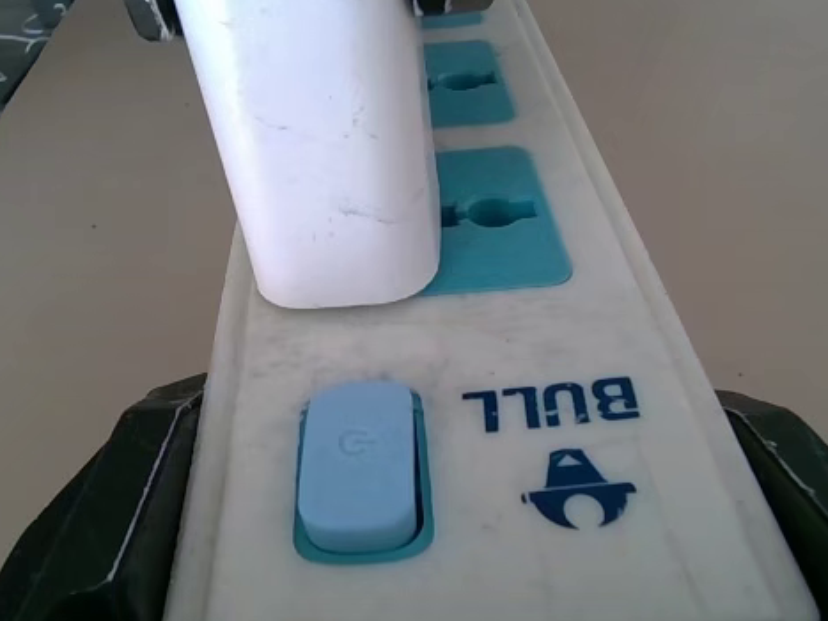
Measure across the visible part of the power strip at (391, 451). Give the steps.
True span ≈ 6.1 cm
Endpoints: (178, 554), (676, 316)
Span in the image = sqrt((676 - 178)^2 + (554 - 316)^2) = 552 px
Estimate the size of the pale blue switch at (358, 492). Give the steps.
True span ≈ 1.7 cm
Endpoints: (358, 382), (358, 552)
Span in the image = 552 - 382 = 170 px
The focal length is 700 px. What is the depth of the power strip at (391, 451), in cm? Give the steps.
Depth = focal length * true span / span in the image = 700 * 6.1 / 552 = 7.7 cm
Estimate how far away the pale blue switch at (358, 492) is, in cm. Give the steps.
Depth = focal length * true span / span in the image = 700 * 1.7 / 170 = 7.0 cm
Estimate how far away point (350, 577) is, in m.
0.064
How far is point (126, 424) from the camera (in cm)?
7.8
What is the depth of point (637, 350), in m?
0.080
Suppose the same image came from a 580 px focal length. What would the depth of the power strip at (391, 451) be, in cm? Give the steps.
Depth = focal length * true span / span in the image = 580 * 6.1 / 552 = 6.4 cm
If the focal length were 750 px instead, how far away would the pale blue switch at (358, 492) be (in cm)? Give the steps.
Depth = focal length * true span / span in the image = 750 * 1.7 / 170 = 7.5 cm
